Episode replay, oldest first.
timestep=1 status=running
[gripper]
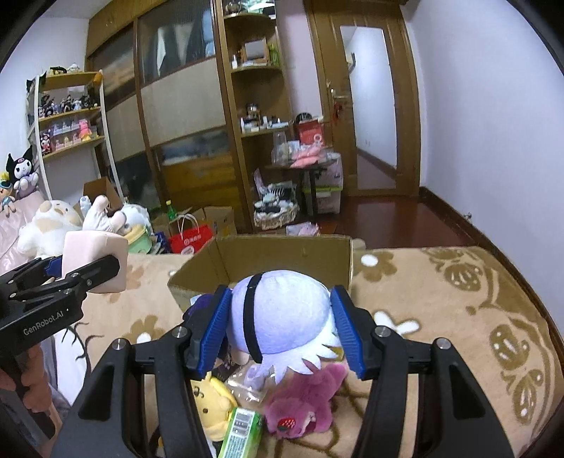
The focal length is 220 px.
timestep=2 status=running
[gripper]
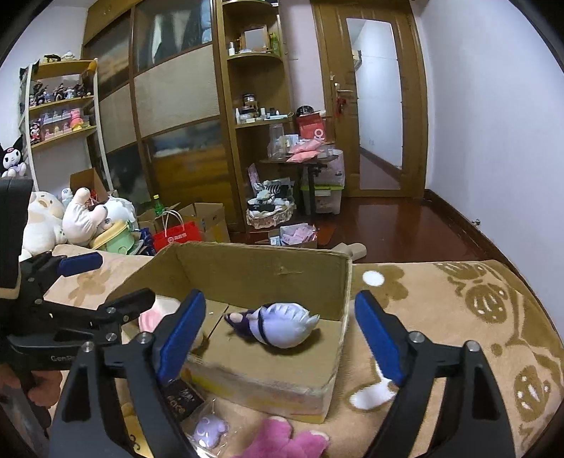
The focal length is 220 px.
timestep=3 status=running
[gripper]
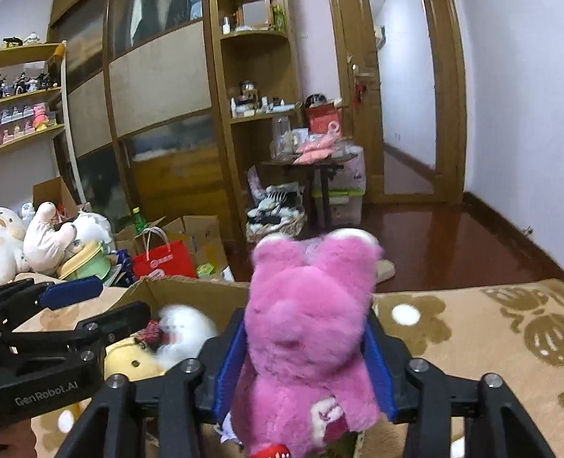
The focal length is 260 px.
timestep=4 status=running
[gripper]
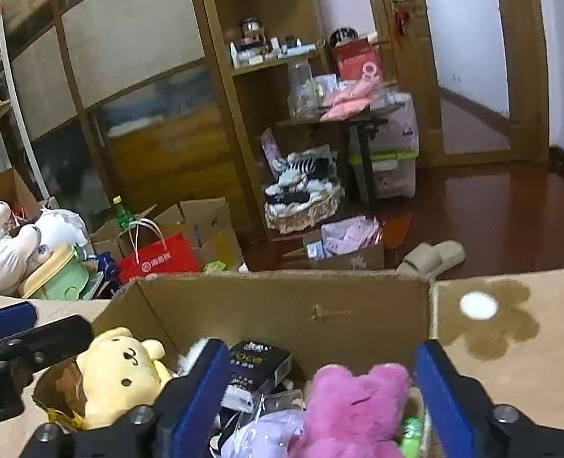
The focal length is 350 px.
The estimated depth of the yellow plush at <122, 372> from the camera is 18.8 cm.
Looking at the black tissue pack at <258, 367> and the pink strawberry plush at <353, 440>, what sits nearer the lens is the pink strawberry plush.
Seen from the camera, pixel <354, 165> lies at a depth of 144.8 cm.
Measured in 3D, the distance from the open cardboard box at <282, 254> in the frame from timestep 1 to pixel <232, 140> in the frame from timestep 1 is 110.7 cm.
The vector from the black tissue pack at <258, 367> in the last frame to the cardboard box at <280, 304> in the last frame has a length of 4.6 cm.
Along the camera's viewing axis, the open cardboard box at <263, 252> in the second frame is 24.5 cm out.
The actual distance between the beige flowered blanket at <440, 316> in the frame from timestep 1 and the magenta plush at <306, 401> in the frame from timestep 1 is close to 24.0 cm.
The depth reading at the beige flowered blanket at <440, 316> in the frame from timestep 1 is 25.4 cm.
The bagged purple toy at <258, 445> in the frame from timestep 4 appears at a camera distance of 16.4 cm.
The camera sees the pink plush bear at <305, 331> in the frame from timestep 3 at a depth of 8.7 cm.
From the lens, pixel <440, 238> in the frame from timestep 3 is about 132.0 cm away.
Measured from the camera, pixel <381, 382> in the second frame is 17.2 cm away.
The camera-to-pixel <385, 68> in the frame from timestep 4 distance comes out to 154.2 cm.
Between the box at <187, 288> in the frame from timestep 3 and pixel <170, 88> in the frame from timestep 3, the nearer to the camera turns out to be the box at <187, 288> in the frame from timestep 3.
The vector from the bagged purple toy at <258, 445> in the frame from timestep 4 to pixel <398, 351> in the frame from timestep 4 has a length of 11.2 cm.
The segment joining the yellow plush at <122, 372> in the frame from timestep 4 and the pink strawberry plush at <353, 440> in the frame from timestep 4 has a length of 14.3 cm.
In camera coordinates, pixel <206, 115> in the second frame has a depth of 111.0 cm.
